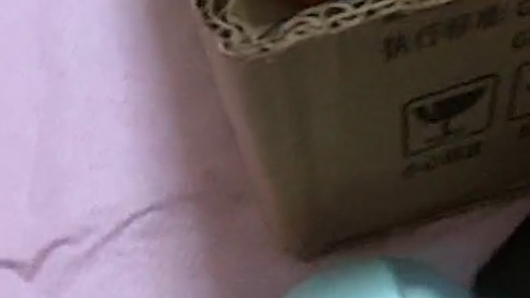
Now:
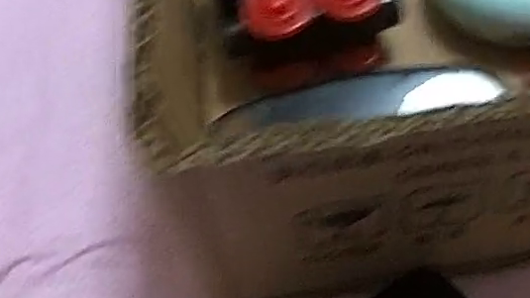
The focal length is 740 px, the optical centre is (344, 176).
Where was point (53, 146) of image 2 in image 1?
[72, 117]
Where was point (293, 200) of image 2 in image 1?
[403, 84]
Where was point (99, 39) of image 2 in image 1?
[102, 2]
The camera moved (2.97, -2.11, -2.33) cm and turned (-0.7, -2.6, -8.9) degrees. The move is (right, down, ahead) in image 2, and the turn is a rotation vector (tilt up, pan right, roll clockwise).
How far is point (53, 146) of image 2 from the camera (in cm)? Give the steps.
Same point in image 1: (72, 117)
Lens distortion: too large to triangulate
Depth by eye ≈ 23.1 cm
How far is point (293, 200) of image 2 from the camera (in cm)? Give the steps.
Same point in image 1: (403, 84)
Lens distortion: small
Corrected for the turn = (403, 84) rotated by (0.7, 2.6, 8.9) degrees = (451, 87)
Disparity in x = 451 − 293 = 158 px
Pixels from centre = 451 − 344 = 107 px
Depth = (focal length × move right − pixels from centre × move ahead) / disparity = (740 × 2.97 − 107 × (-2.33)) / 158 = (2197.8 − (-249.31)) / 158 = 2447.11 / 158 = 15.5 cm
